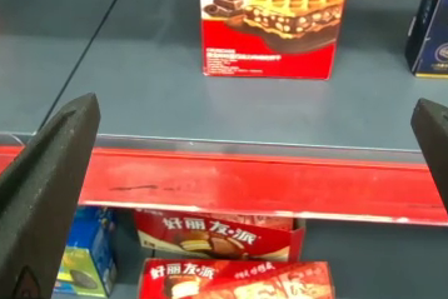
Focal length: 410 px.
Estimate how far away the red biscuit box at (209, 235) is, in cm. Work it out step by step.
True size ≈ 25.6 cm
Endpoints: (138, 231), (301, 241)
Size in pixels = √((301 − 138)² + (241 − 231)²) = 163 px
Distance = focal length × true size ÷ size in pixels = 410 × 25.6 ÷ 163 = 64.4 cm
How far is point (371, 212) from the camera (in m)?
0.28
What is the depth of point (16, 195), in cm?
8.3
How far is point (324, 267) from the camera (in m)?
0.53
